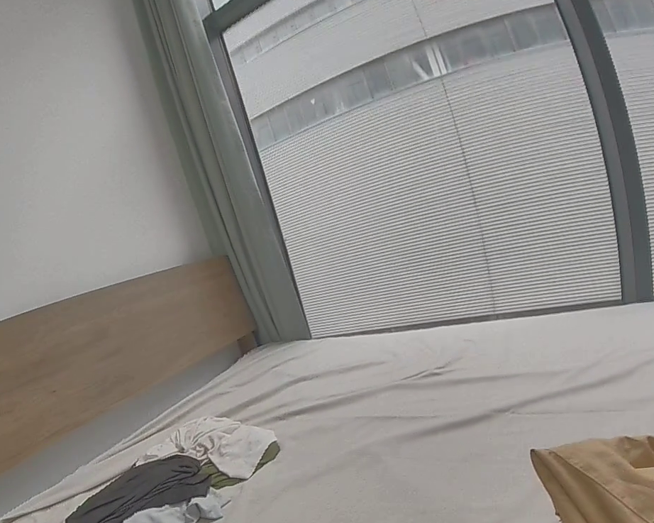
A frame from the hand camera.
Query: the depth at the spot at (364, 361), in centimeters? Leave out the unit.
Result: 116
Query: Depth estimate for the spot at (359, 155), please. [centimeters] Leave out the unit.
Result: 156
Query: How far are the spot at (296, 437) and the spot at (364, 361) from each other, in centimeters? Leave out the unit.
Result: 45
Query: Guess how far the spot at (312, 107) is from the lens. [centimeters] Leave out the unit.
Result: 162
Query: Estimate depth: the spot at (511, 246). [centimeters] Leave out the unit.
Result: 134
